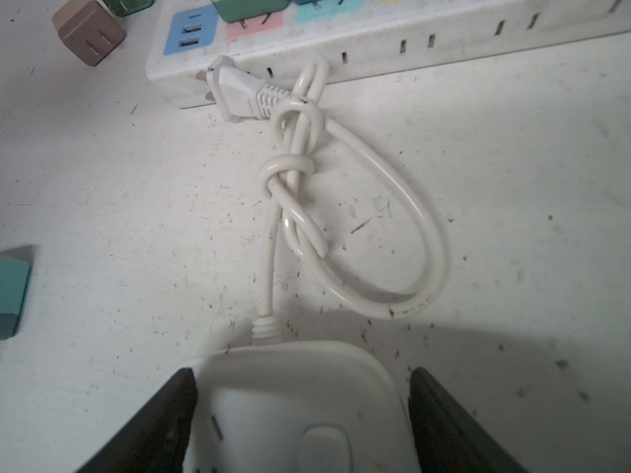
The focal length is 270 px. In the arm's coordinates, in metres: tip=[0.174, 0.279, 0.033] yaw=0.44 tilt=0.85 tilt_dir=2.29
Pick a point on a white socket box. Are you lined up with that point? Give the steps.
White socket box: at (285, 391)
Going straight down, the gripper lands at: (300, 381)
Gap right in the picture ≈ -0.003 m
Gap up in the picture ≈ -0.002 m
Picture right, in the arm's axes = (cos(yaw), sin(yaw)) = (cos(0.44), sin(0.44)) = (0.905, 0.426)
Picture up, in the arm's axes = (-sin(yaw), cos(yaw)) = (-0.426, 0.905)
Move = gap right × picture right + gap up × picture up = -0.003 × (0.905, 0.426) + (-0.002) × (-0.426, 0.905) = (-0.002, -0.003) m
Goal = tip + move = (0.174, 0.279) + (-0.002, -0.003) = (0.172, 0.276) m
Distance to move = √((-0.002)² + (-0.003)²) = 0.004 m
Lined up (within 0.02 m)? 0.004 < 0.02, so yes
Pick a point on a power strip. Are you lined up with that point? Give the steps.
Power strip: at (379, 40)
Going straight down, the gripper lands at: (300, 381)
Gap right in the picture ≈ 0.041 m
Gap up in the picture ≈ 0.140 m
Picture right, in the arm's axes = (cos(yaw), sin(yaw)) = (cos(0.44), sin(0.44)) = (0.905, 0.426)
Picture up, in the arm's axes = (-sin(yaw), cos(yaw)) = (-0.426, 0.905)
Move = gap right × picture right + gap up × picture up = 0.041 × (0.905, 0.426) + 0.140 × (-0.426, 0.905) = (-0.023, 0.144) m
Goal = tip + move = (0.174, 0.279) + (-0.023, 0.144) = (0.151, 0.423) m
Distance to move = √((-0.023)² + 0.144²) = 0.146 m
Lined up (within 0.02 m)? 0.146 ≥ 0.02, so no
